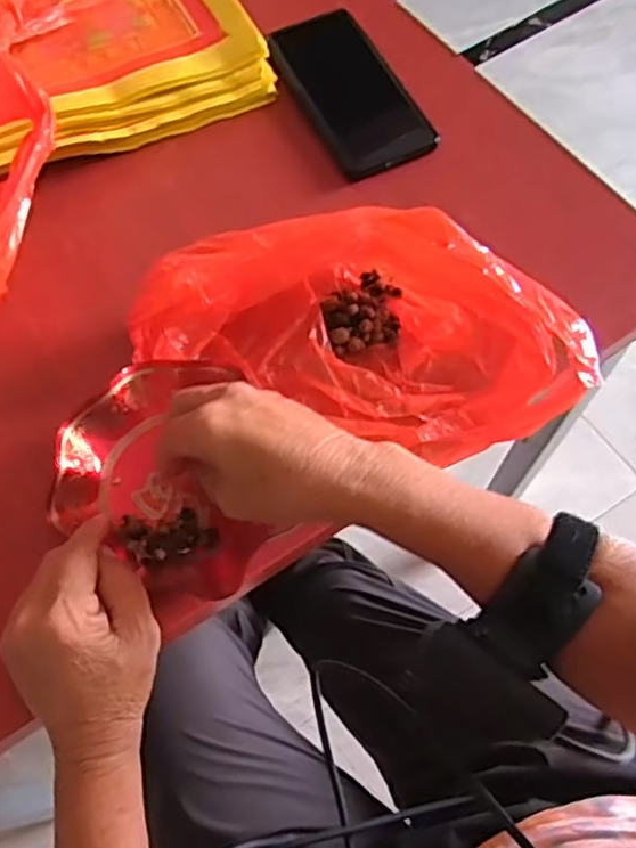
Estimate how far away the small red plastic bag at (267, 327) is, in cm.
42.8
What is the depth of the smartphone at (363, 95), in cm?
53.5
